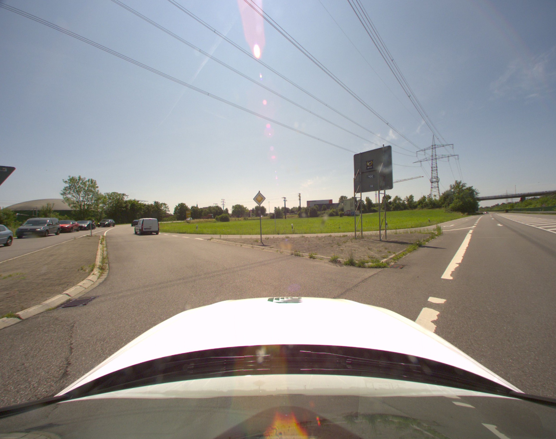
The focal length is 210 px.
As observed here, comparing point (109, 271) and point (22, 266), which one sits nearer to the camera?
point (109, 271)

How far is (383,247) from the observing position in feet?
29.6

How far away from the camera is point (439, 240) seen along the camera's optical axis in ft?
38.5

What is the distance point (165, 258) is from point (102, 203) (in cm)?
5051

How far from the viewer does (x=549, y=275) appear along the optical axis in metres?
4.70

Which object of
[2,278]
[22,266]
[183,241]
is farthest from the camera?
[183,241]

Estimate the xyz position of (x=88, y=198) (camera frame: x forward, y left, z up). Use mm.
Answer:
(42802, 39834, 4077)

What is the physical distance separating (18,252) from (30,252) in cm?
89

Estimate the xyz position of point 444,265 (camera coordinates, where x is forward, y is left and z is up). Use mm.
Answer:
(6068, -4755, -1357)

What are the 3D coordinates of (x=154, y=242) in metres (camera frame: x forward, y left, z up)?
(14.75, 9.01, -1.66)

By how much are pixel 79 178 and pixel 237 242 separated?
50347 mm

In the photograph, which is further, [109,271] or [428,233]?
[428,233]

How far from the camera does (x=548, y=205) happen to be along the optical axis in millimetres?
53608

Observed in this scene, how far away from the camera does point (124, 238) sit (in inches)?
732

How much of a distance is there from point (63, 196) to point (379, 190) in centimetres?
5880

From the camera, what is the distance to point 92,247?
39.1 ft

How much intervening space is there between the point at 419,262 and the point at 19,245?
77.3 ft

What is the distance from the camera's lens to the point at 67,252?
989cm

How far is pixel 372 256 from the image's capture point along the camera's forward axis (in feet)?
23.9

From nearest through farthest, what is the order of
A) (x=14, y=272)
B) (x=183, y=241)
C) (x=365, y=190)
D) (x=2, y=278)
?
(x=2, y=278)
(x=14, y=272)
(x=365, y=190)
(x=183, y=241)

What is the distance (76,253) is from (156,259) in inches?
184

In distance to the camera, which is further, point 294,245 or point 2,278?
point 294,245

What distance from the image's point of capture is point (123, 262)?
771cm
